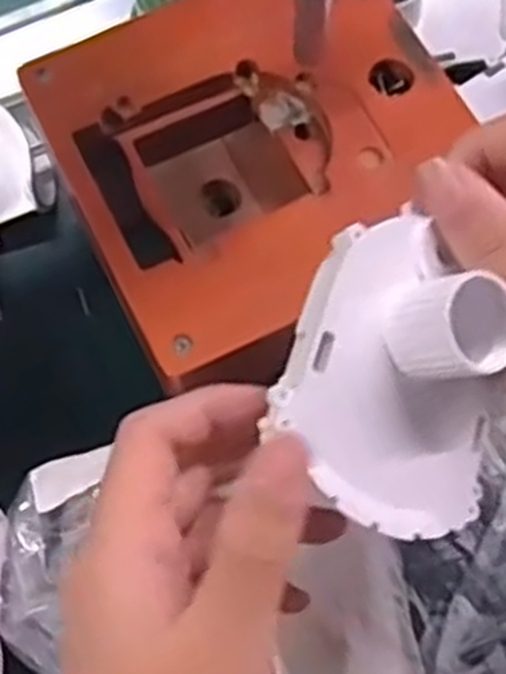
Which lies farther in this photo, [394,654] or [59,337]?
[59,337]

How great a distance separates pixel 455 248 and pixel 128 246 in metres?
0.135

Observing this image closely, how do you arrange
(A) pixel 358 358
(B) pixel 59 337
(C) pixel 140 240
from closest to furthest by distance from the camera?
(A) pixel 358 358 → (C) pixel 140 240 → (B) pixel 59 337

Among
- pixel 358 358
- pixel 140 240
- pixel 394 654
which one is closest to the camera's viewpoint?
pixel 358 358

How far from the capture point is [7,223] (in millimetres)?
441

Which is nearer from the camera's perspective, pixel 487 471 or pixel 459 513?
pixel 459 513

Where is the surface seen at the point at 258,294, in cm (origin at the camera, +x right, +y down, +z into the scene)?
(0.2, -1.5, 34.6)

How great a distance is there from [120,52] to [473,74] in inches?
6.63

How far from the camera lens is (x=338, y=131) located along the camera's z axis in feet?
1.233

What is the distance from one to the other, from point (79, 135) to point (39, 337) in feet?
0.299

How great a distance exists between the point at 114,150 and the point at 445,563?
206mm

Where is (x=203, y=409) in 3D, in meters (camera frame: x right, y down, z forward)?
(-0.014, 0.020, 0.269)

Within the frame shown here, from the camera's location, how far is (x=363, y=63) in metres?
0.386

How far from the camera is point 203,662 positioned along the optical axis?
22.7 centimetres

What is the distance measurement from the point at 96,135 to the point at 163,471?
175 millimetres

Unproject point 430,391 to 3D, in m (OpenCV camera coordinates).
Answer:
(0.050, 0.015, 0.273)

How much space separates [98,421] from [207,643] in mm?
177

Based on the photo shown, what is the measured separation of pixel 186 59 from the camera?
0.393 metres

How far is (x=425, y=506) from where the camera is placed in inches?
10.51

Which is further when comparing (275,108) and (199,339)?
(275,108)

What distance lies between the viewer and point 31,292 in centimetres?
43.0

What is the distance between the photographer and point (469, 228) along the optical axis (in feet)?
0.895

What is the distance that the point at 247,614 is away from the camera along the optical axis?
0.753 ft
